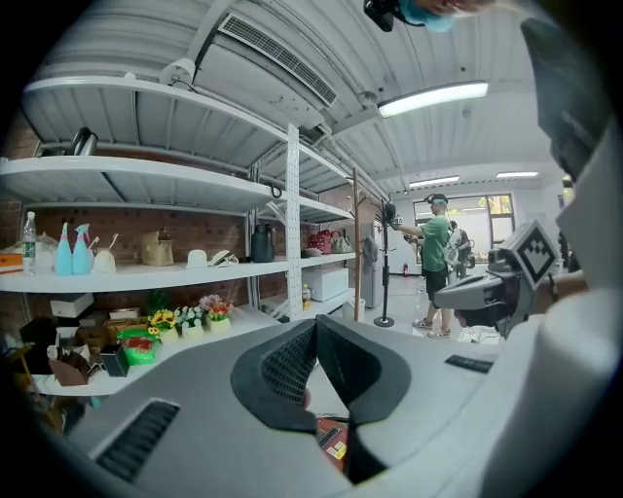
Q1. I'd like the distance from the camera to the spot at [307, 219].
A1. Approximately 172.4 cm.

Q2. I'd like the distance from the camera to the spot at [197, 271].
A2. Approximately 48.0 cm.

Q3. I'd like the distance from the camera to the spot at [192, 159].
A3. Approximately 82.9 cm.

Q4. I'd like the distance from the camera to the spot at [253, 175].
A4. Approximately 123.5 cm.

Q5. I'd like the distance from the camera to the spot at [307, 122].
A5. Approximately 135.5 cm.

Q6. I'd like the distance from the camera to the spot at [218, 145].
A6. Approximately 80.1 cm.

